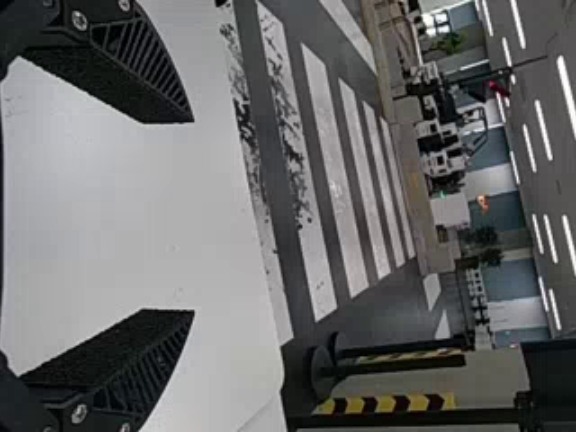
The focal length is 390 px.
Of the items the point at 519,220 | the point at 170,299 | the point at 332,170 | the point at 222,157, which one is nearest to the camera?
the point at 170,299

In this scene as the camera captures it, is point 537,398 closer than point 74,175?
No

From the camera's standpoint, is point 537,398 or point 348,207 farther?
point 348,207

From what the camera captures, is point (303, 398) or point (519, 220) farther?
point (519, 220)

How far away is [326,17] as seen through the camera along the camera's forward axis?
4.294m

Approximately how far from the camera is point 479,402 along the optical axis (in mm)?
2029

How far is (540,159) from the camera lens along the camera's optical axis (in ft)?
26.948

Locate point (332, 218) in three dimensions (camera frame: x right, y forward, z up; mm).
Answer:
(369, 3197, -22)

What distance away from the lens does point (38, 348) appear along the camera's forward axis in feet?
1.207

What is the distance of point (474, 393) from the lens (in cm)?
212.7

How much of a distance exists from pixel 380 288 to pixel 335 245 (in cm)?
122.1

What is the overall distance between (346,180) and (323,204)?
0.759 m

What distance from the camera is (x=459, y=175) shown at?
950.2cm

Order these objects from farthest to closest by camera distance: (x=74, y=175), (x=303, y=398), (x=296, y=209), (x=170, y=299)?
1. (x=296, y=209)
2. (x=303, y=398)
3. (x=170, y=299)
4. (x=74, y=175)

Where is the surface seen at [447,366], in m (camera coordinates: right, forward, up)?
(0.853, 2.009, -0.806)

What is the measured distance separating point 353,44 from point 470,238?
10084 millimetres

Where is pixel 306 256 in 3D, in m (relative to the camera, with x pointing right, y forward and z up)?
(0.134, 2.643, -0.273)

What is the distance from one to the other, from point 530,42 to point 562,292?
5893mm

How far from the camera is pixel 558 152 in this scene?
258.85 inches

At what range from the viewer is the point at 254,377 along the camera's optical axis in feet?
2.058

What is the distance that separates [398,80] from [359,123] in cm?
343.4

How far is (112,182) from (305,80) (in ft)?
9.941

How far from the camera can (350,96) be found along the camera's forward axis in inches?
177.90
